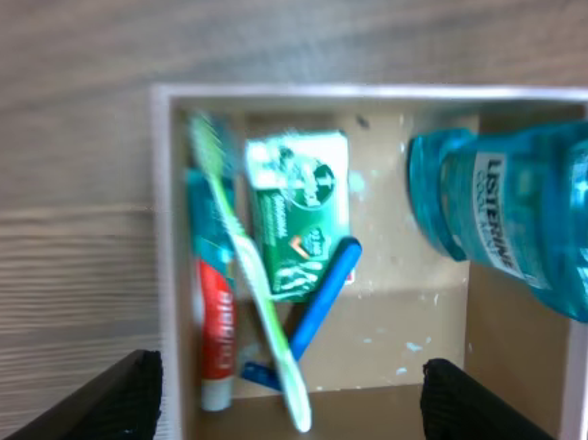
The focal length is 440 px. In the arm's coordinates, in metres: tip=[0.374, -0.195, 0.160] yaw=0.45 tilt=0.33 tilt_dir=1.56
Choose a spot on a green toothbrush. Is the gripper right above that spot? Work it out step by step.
Green toothbrush: pixel (208, 149)
Spot straight below the gripper: (248, 243)
Error right in the picture ≈ -0.020 m
Error up in the picture ≈ 0.048 m
Picture right, in the arm's axes = (cos(yaw), sin(yaw)) = (cos(0.45), sin(0.45)) = (0.900, 0.435)
Picture up, in the arm's axes = (-sin(yaw), cos(yaw)) = (-0.435, 0.900)
Move = error right × picture right + error up × picture up = -0.020 × (0.900, 0.435) + 0.048 × (-0.435, 0.900) = (-0.039, 0.035) m
Goal = tip + move = (0.374, -0.195) + (-0.039, 0.035) = (0.335, -0.160) m
Distance to move = √((-0.039)² + 0.035²) = 0.052 m
Lined up (within 0.02 m)? 0.052 ≥ 0.02, so no
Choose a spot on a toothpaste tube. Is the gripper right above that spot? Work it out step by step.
Toothpaste tube: pixel (211, 240)
Spot straight below the gripper: (248, 243)
Error right in the picture ≈ -0.018 m
Error up in the picture ≈ 0.001 m
Picture right, in the arm's axes = (cos(yaw), sin(yaw)) = (cos(0.45), sin(0.45)) = (0.900, 0.435)
Picture up, in the arm's axes = (-sin(yaw), cos(yaw)) = (-0.435, 0.900)
Move = error right × picture right + error up × picture up = -0.018 × (0.900, 0.435) + 0.001 × (-0.435, 0.900) = (-0.017, -0.007) m
Goal = tip + move = (0.374, -0.195) + (-0.017, -0.007) = (0.357, -0.202) m
Distance to move = √((-0.017)² + (-0.007)²) = 0.018 m
Lined up (within 0.02 m)? 0.018 < 0.02, so yes
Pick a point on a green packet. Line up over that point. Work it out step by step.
Green packet: pixel (295, 159)
Spot straight below the gripper: (248, 243)
Error right in the picture ≈ 0.023 m
Error up in the picture ≈ 0.043 m
Picture right, in the arm's axes = (cos(yaw), sin(yaw)) = (cos(0.45), sin(0.45)) = (0.900, 0.435)
Picture up, in the arm's axes = (-sin(yaw), cos(yaw)) = (-0.435, 0.900)
Move = error right × picture right + error up × picture up = 0.023 × (0.900, 0.435) + 0.043 × (-0.435, 0.900) = (0.002, 0.049) m
Goal = tip + move = (0.374, -0.195) + (0.002, 0.049) = (0.376, -0.146) m
Distance to move = √(0.002² + 0.049²) = 0.049 m
Lined up already (within 0.02 m)? 0.049 ≥ 0.02, so no
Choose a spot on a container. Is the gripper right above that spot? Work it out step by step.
Container: pixel (427, 307)
Spot straight below the gripper: (248, 243)
Error right in the picture ≈ 0.117 m
Error up in the picture ≈ -0.051 m
Picture right, in the arm's axes = (cos(yaw), sin(yaw)) = (cos(0.45), sin(0.45)) = (0.900, 0.435)
Picture up, in the arm's axes = (-sin(yaw), cos(yaw)) = (-0.435, 0.900)
Move = error right × picture right + error up × picture up = 0.117 × (0.900, 0.435) + (-0.051) × (-0.435, 0.900) = (0.127, 0.005) m
Goal = tip + move = (0.374, -0.195) + (0.127, 0.005) = (0.501, -0.190) m
Distance to move = √(0.127² + 0.005²) = 0.127 m
Lined up (within 0.02 m)? 0.127 ≥ 0.02, so no
